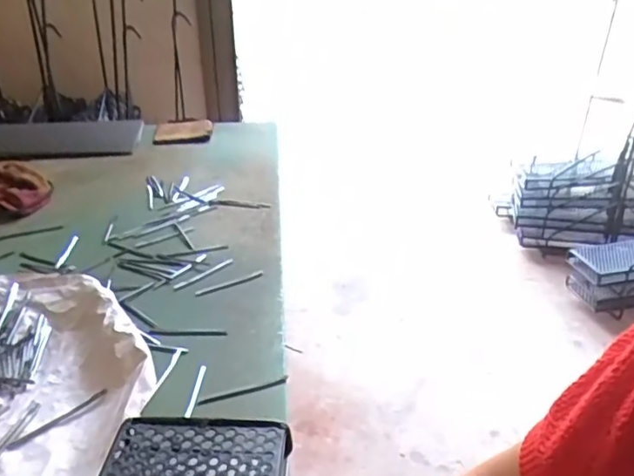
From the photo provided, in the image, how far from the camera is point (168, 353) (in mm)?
717

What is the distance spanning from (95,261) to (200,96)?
4.872 ft

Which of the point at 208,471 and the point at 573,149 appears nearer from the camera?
the point at 208,471

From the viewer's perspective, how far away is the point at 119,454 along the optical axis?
481 millimetres

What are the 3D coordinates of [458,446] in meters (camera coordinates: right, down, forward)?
(0.339, 0.499, 1.380)

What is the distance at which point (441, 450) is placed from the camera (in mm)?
1360

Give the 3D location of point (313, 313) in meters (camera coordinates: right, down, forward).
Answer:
(-0.010, 0.238, 1.823)

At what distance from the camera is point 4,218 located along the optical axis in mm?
1056

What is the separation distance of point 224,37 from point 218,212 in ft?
4.77

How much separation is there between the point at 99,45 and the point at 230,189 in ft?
3.19

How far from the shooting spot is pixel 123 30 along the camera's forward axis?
5.879ft

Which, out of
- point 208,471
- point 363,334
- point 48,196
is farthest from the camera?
point 363,334

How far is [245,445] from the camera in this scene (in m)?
0.49

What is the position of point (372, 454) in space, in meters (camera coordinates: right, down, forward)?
(0.130, 0.511, 1.362)

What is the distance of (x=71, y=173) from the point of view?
120.5cm

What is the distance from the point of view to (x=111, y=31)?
1780mm

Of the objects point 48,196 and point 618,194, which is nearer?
point 48,196

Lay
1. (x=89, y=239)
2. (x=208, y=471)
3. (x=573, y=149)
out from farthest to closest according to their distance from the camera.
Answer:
(x=573, y=149)
(x=89, y=239)
(x=208, y=471)

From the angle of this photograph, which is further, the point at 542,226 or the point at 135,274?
the point at 542,226

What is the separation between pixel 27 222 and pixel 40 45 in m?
1.02

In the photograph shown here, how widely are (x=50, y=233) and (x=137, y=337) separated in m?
0.47

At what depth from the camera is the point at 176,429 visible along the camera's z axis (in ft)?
1.65

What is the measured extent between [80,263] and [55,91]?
48.13 inches
